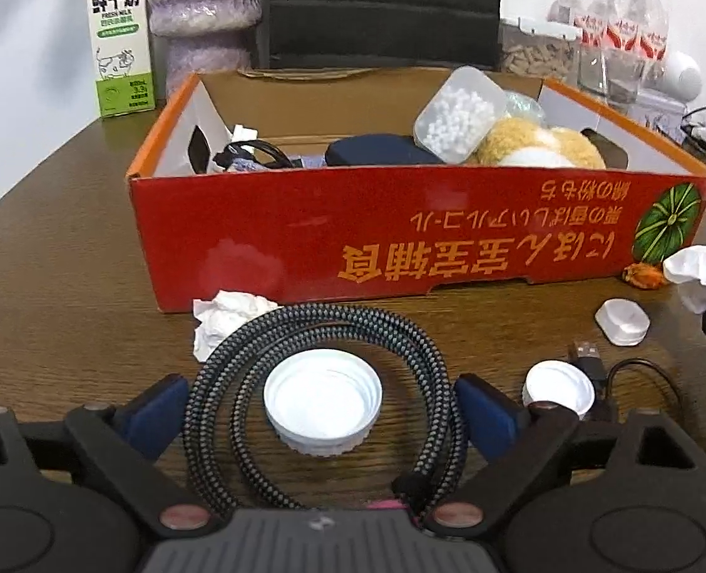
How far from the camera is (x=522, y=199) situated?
0.203 meters

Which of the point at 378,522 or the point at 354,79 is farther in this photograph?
the point at 354,79

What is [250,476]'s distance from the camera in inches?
5.29

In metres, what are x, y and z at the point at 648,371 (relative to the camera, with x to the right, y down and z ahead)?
(0.144, 0.042, 0.191)

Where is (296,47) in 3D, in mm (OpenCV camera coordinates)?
(-59, -260, 460)

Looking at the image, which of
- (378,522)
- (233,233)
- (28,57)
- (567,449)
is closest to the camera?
(378,522)

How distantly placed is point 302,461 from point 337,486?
0.052 feet

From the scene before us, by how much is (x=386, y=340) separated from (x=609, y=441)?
0.284ft

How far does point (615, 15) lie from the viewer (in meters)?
0.495

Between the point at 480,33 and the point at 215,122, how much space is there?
1.027 feet

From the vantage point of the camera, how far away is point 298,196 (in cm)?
18.2

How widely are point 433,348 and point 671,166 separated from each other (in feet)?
0.794

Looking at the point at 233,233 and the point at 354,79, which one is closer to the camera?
the point at 233,233

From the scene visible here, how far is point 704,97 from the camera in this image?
597 millimetres

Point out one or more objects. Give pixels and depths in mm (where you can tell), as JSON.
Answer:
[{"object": "red cardboard box", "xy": [390, 235], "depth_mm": 203}, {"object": "brown wooden bench", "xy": [33, 323], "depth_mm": 200}, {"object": "white plastic screw cap", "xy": [322, 401], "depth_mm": 153}, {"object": "coiled black braided cable", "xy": [327, 335]}]

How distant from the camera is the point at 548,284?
24.4 cm

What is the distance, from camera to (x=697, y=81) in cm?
51.9

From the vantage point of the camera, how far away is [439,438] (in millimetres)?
129
